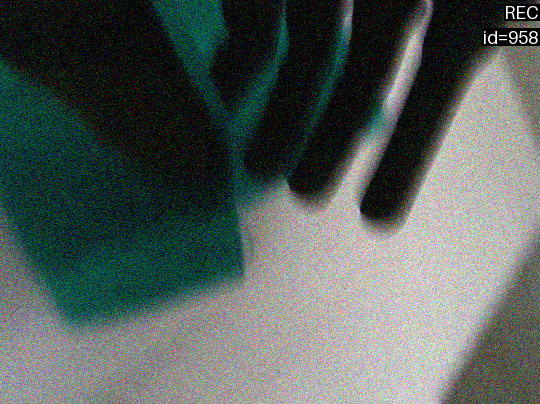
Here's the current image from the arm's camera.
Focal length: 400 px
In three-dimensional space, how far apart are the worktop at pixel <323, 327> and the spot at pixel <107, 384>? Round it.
15 cm
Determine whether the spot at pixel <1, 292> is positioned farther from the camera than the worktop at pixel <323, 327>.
No
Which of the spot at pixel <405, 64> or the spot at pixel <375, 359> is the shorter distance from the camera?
The spot at pixel <375, 359>
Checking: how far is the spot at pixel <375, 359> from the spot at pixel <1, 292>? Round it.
26 cm
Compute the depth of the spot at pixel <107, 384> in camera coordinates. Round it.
19 cm
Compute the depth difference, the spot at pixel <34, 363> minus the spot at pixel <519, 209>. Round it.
-37 cm
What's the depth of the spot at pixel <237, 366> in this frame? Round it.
23 cm
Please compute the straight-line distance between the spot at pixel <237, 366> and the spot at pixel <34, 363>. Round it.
11 cm
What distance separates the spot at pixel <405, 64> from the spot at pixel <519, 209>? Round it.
28 cm
